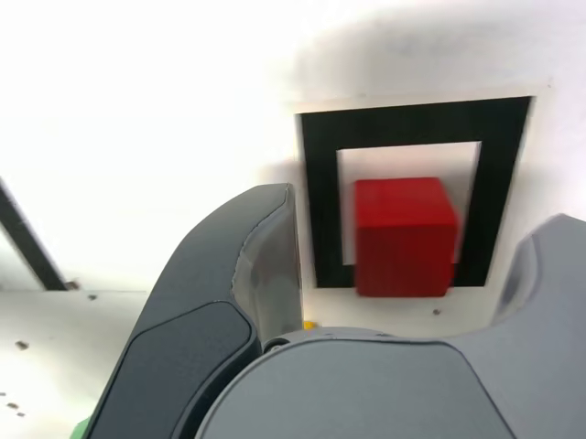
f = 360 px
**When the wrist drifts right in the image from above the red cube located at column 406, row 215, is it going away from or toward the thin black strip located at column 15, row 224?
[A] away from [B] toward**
[A]

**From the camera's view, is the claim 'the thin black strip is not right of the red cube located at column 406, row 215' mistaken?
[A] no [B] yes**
[A]

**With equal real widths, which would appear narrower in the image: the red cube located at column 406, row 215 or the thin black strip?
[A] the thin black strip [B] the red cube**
[A]

